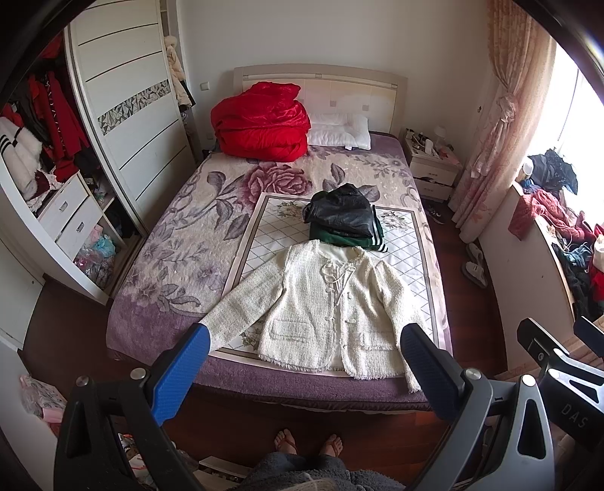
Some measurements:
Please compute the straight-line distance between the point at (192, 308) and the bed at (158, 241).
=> 43.5 cm.
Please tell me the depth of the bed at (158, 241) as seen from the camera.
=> 97.1 cm.
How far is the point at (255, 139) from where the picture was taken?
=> 122.8 cm.
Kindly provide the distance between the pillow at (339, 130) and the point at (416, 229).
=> 97.8 cm.
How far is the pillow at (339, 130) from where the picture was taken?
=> 152.6 cm.
